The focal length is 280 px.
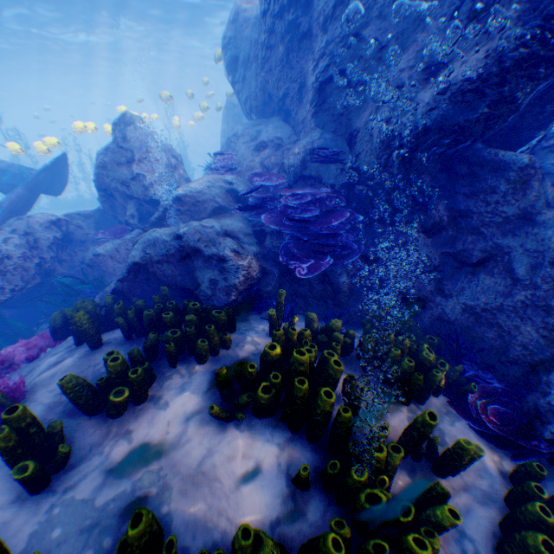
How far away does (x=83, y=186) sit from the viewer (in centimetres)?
3894

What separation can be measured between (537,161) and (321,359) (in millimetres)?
6130

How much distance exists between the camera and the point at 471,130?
3752 mm

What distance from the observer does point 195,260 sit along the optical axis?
5.10m

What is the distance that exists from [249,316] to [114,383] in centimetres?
254

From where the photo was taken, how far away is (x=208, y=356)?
3.49 meters

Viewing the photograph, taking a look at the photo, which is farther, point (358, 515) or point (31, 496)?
point (31, 496)

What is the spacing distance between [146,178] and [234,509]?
27.3 feet

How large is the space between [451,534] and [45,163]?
4248 centimetres

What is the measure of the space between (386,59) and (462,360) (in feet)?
17.7

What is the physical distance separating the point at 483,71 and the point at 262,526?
5.33m

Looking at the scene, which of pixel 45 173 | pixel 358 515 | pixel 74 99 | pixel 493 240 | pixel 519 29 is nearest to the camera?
pixel 358 515

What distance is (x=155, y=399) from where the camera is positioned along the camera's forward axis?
3.13m

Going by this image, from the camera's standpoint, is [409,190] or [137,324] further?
[409,190]

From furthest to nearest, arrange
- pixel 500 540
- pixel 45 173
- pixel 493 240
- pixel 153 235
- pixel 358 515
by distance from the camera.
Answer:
pixel 45 173
pixel 153 235
pixel 493 240
pixel 500 540
pixel 358 515

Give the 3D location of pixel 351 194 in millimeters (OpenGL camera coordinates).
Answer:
(1587, 1773, -5941)

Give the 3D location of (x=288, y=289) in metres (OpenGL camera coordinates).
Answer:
(0.24, -0.26, -5.78)

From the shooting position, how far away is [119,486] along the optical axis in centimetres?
240

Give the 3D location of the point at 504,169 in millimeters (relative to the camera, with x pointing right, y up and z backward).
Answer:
(3557, 1687, -4336)

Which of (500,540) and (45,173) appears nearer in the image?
(500,540)

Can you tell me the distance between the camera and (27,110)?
184ft

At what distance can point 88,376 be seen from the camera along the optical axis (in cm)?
353

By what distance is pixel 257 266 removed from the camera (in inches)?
209
